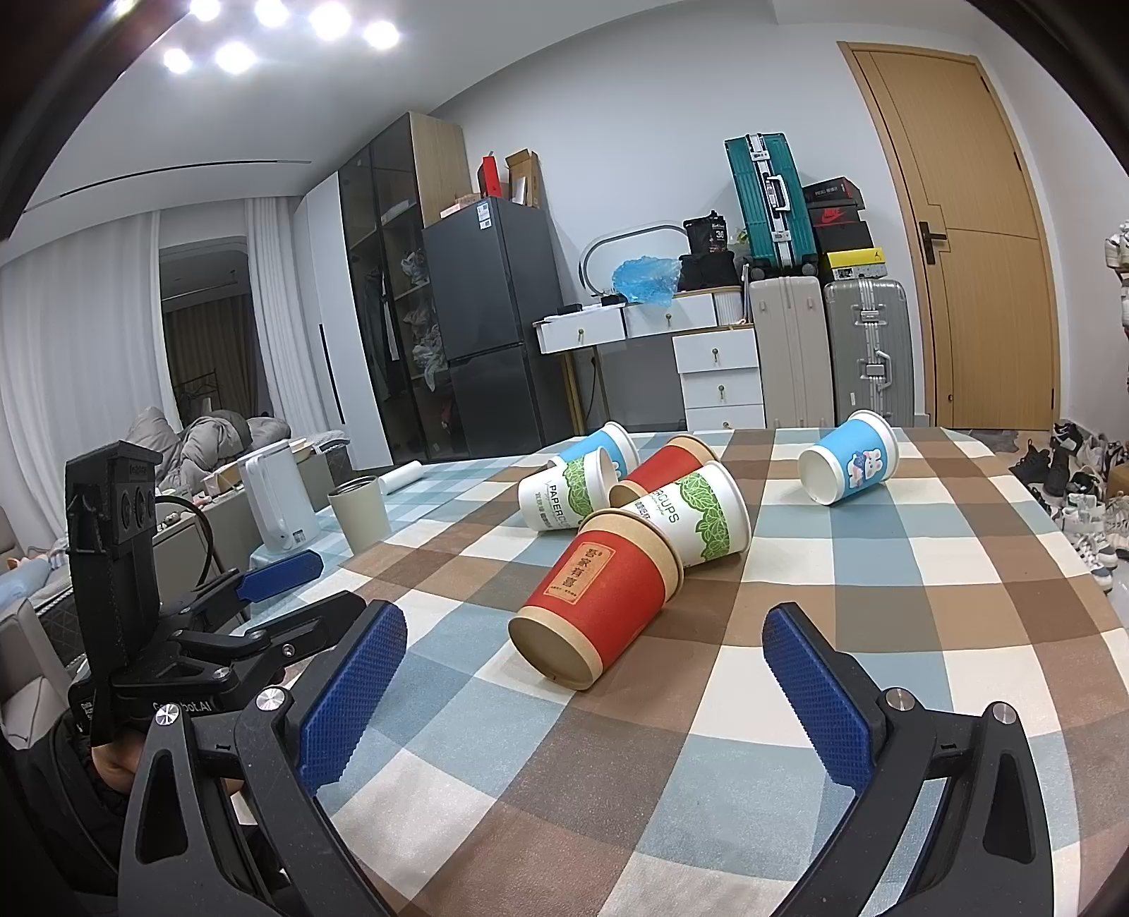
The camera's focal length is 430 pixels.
Query: Would a camera move just long enough to touch the red paper cup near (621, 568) be too short to touch the white kettle? Return JSON.
Result: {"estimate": "yes"}
Query: With focus locked on the white kettle, does the red paper cup sit behind the focus or in front of the focus? Return JSON.
Result: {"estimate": "in front of the focus"}
Query: A person faces the camera. To push the white kettle toward the red paper cup, which way should they slide it, their right or left? Return JSON.
Result: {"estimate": "left"}
Query: If I put my fingers on the left side of the white kettle, from the camera's view, are they between the white kettle and the red paper cup? Return JSON.
Result: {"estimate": "no"}
